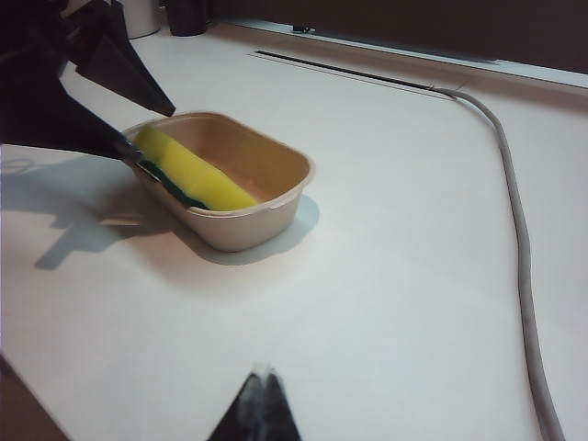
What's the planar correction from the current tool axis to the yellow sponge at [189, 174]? 8.2 centimetres to the left / 6.0 centimetres down.
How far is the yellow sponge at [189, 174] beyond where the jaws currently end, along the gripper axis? About 23.5 centimetres.
